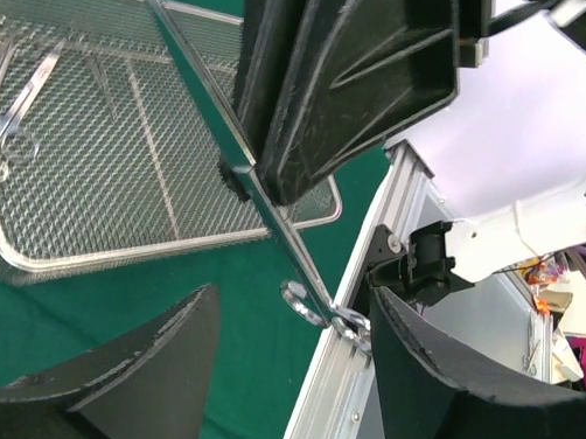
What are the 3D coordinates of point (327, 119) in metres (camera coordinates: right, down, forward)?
(0.010, -0.029, 0.137)

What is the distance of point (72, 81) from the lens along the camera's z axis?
44.5 centimetres

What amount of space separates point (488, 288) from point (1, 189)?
80.0cm

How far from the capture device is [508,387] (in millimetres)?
68

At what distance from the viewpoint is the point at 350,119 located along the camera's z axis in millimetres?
146

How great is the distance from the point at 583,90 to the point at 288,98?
27.17 inches

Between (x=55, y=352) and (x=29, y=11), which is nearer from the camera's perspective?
(x=55, y=352)

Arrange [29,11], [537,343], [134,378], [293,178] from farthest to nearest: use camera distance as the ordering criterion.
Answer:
[537,343] > [29,11] > [293,178] > [134,378]

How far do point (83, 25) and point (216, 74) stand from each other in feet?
0.520

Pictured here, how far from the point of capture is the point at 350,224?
650 mm

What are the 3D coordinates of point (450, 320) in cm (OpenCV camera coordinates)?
(26.0, 16.7, 74.2)

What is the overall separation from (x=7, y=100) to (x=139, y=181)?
0.125 meters

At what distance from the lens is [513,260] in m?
0.476

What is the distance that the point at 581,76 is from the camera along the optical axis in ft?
2.110

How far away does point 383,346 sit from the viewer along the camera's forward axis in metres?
0.121

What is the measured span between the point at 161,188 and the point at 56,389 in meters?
0.417

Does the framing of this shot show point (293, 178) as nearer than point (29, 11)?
Yes

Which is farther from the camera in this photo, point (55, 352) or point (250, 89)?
point (55, 352)

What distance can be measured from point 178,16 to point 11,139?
209 millimetres

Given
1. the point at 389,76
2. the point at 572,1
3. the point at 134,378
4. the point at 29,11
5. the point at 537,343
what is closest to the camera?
the point at 134,378

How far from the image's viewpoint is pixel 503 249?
0.477m

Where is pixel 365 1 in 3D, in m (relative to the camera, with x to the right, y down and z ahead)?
(0.021, -0.062, 0.133)

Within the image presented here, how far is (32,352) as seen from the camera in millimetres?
347
